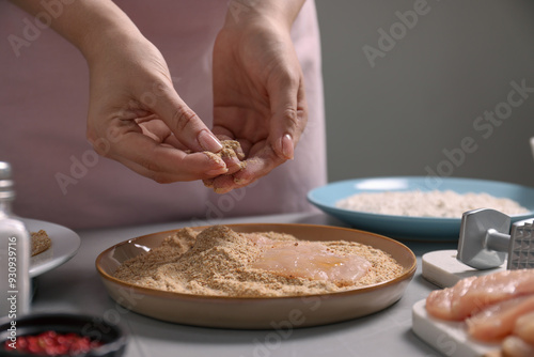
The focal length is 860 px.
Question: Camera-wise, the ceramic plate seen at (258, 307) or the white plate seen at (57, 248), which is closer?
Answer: the ceramic plate

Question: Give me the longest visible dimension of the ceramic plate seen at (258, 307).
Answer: 23.3 cm

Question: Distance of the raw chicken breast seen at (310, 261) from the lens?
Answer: 73.3 cm

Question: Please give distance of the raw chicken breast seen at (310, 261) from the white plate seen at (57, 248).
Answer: 22.3 cm

